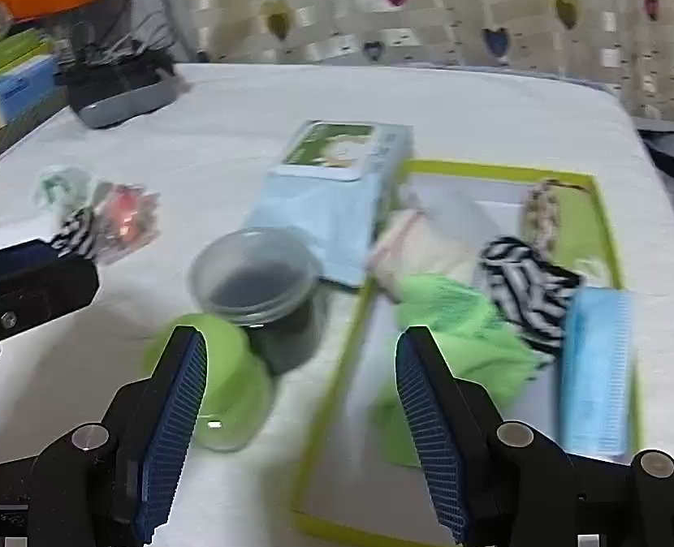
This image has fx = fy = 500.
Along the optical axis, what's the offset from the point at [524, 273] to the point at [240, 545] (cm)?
Approx. -4.7 cm

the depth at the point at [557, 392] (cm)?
Approx. 25.1 cm

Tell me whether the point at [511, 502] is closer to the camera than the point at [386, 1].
Yes

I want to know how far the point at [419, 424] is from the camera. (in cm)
Approx. 10.5 cm

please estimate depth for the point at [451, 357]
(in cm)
Approx. 23.5 cm

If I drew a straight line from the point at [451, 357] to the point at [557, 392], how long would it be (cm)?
Approx. 7.3 cm

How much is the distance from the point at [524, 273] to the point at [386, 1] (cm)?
Approx. 63.2 cm

